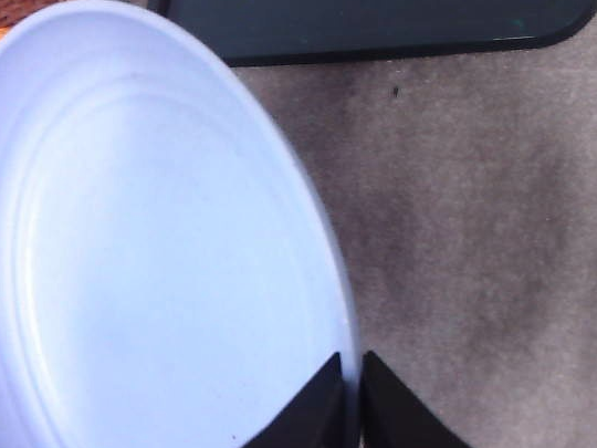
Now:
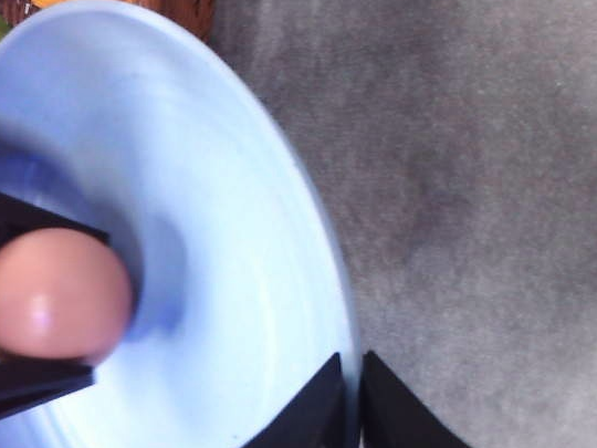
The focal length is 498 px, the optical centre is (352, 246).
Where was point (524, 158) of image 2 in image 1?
[404, 245]
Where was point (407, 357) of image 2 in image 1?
hidden
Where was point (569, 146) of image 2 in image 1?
[439, 235]
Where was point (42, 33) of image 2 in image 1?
moved
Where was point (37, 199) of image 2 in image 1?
out of view
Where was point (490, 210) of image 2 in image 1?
[378, 290]
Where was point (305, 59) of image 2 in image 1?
hidden
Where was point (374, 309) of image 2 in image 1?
hidden
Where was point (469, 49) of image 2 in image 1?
[355, 150]
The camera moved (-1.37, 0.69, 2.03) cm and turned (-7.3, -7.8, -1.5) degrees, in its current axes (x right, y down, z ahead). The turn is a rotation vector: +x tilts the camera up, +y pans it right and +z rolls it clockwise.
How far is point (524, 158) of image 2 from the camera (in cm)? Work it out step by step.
Same point in image 1: (404, 245)
Lens distortion: small
Without the rotation = (404, 245) rotated by (7.3, 7.8, 1.5) degrees = (476, 183)
Parallax in x = 476 - 524 = -48 px
Pixels from centre = 476 - 352 = 124 px
Depth = (focal length * move right - pixels from centre * move ahead) / parallax = (498 * (-1.37) - 124 * 2.03) / (-48) = (-682.26 - 251.72) / (-48) = -933.98 / (-48) = 19.5 cm
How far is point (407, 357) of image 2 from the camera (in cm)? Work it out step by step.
Same point in image 1: hidden, so can't triangulate
Estimated depth: about 22.2 cm
